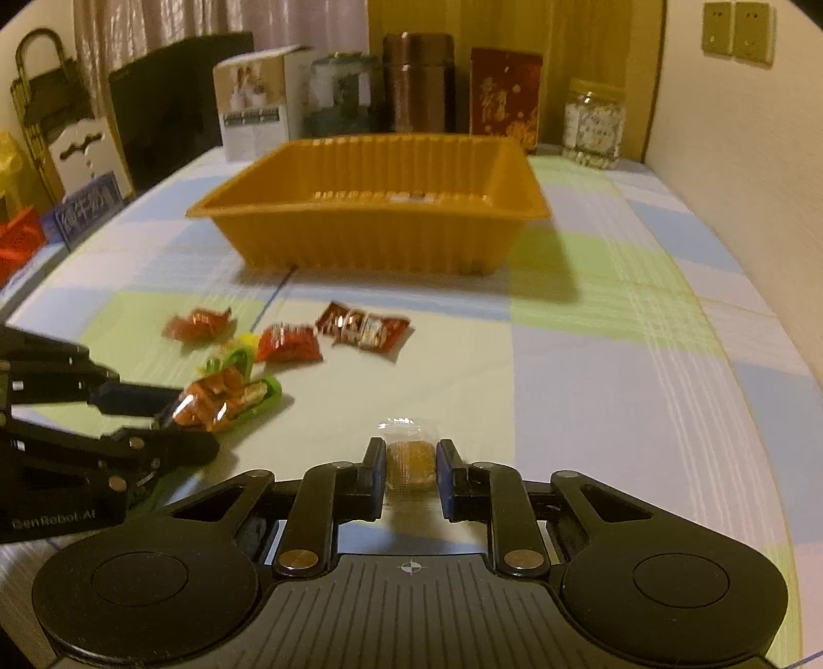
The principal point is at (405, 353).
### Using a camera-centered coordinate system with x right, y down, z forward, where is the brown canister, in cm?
(1.1, -42.1, 43.5)

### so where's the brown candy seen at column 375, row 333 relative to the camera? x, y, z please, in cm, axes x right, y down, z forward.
(-2.0, -1.3, 22.1)

